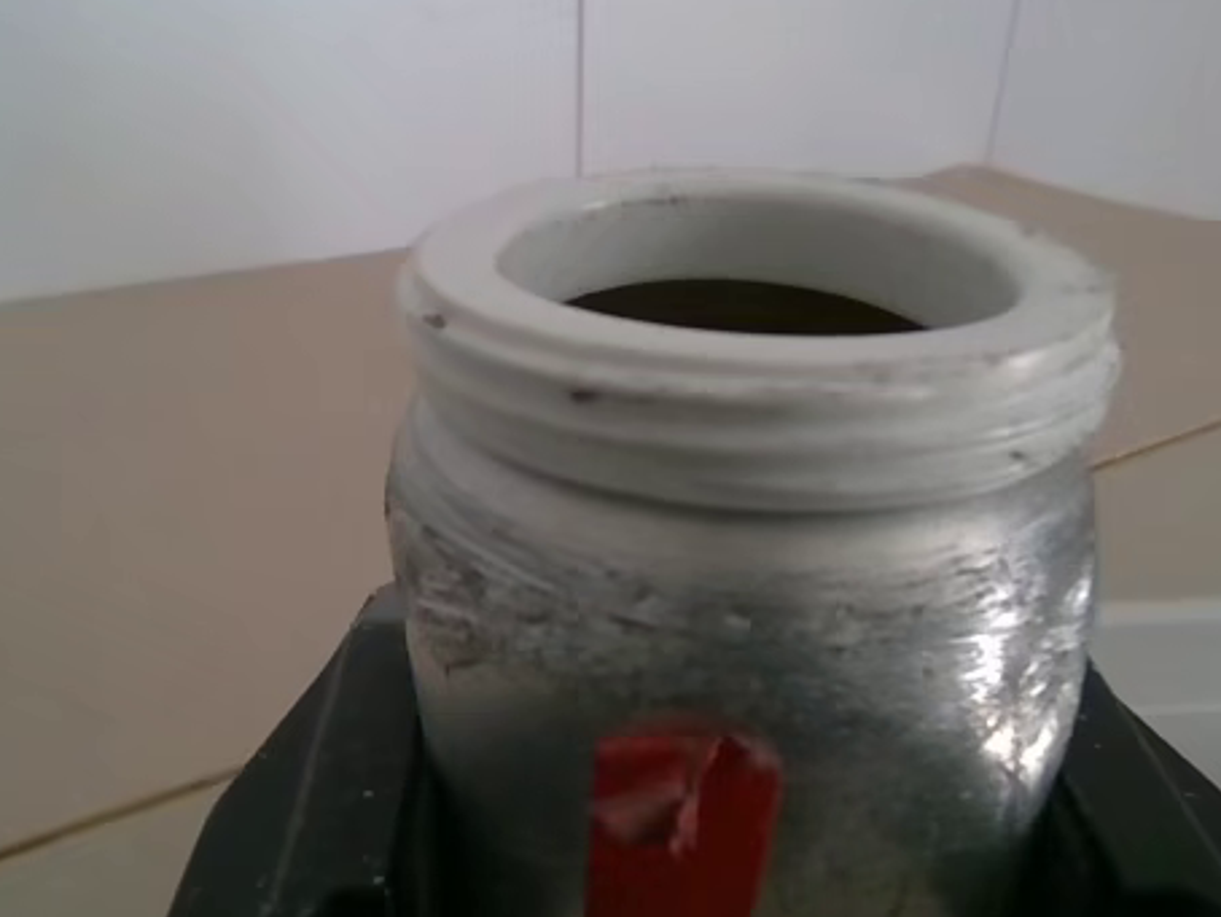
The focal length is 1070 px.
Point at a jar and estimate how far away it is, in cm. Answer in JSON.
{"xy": [802, 528], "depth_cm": 5.3}
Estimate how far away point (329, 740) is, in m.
0.07
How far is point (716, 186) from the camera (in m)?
0.07
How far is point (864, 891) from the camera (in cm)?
6.0
